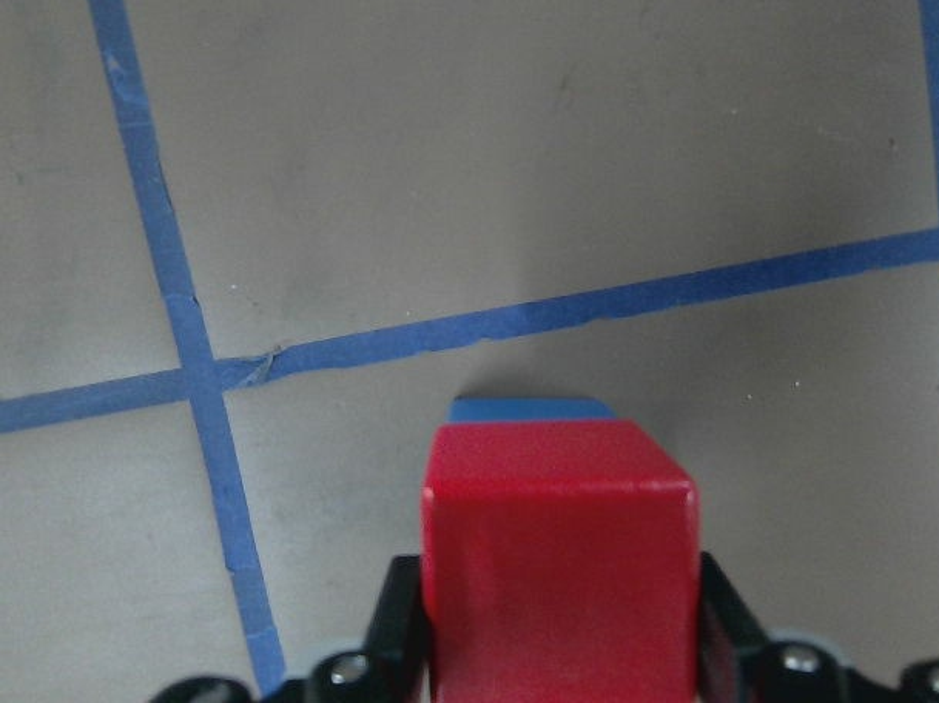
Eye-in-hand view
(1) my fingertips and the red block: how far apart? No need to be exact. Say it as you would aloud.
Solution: twenty-eight millimetres
